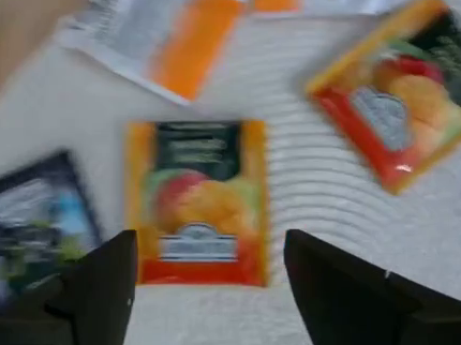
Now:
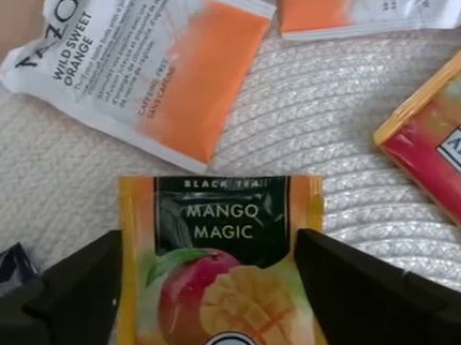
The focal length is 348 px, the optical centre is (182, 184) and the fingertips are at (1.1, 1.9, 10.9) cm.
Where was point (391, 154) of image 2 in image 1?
[317, 101]
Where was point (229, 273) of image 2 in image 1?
[199, 185]
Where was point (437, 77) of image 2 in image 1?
[358, 49]
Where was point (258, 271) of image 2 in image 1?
[219, 184]
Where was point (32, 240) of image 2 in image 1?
[75, 143]
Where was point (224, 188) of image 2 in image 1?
[200, 129]
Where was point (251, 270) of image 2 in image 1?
[214, 183]
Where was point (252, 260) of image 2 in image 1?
[215, 176]
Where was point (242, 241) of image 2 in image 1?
[209, 163]
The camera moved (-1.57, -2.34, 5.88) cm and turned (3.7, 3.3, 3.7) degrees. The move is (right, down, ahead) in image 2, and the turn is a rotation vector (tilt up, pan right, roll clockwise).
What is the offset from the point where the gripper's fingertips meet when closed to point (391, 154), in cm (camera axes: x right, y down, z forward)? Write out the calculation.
In image 1: (317, 101)
Lens distortion: small
With the camera's turn undone = (317, 101) rotated by (-3.7, -3.3, -3.7) degrees = (288, 118)
Parallax in x = 288 - 391 = -103 px
Pixels from centre = 288 - 182 = 106 px
Depth = (focal length × move right - pixels from centre × move ahead) / parallax = (348 × (-1.57) - 106 × 5.88) / (-103) = (-546.36 - 623.28) / (-103) = -1169.64 / (-103) = 11.4 cm
Right of the camera = (x - centre x) × depth / focal length = (391 - 182) × 11.4 / 348 = 6.8 cm
Down from the camera = (y - centre y) × depth / focal length = (154 - 184) × 11.4 / 348 = -1.0 cm
Offset = (right, down, depth) - fingertips = (6.8, -1.0, 11.4) - (1.1, 1.9, 10.9) = (5.7, -2.9, 0.5) cm
Between the fingers? no
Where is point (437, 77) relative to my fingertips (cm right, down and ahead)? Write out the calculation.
In image 1: (358, 49)
Lens distortion: small
With the camera's turn undone = (358, 49) rotated by (-3.7, -3.3, -3.7) degrees = (322, 68)
Parallax in x = 322 - 437 = -115 px
Pixels from centre = 322 - 182 = 140 px
Depth = (focal length × move right - pixels from centre × move ahead) / parallax = (348 × (-1.57) - 140 × 5.88) / (-115) = (-546.36 - 823.2) / (-115) = -1369.56 / (-115) = 11.9 cm
Right of the camera = (x - centre x) × depth / focal length = (437 - 182) × 11.9 / 348 = 8.7 cm
Down from the camera = (y - centre y) × depth / focal length = (77 - 184) × 11.9 / 348 = -3.7 cm
Offset = (right, down, depth) - fingertips = (8.7, -3.7, 11.9) - (1.1, 1.9, 10.9) = (7.6, -5.6, 1.0) cm
Between the fingers? no
